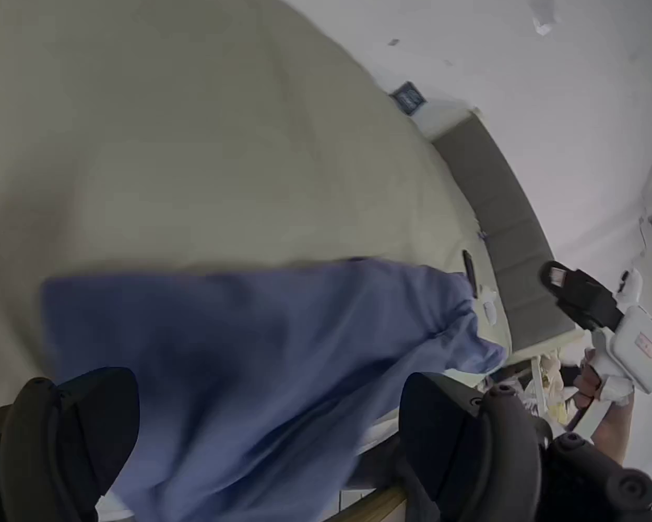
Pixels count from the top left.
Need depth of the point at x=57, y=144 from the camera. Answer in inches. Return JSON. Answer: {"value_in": 4}
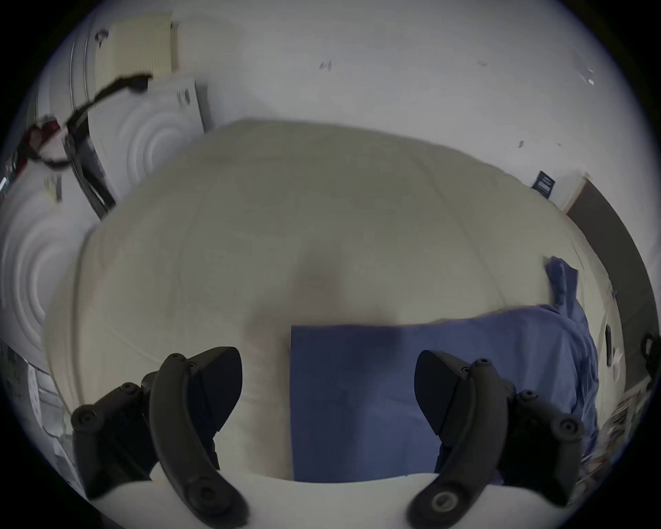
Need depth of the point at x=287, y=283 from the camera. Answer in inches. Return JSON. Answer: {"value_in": 8}
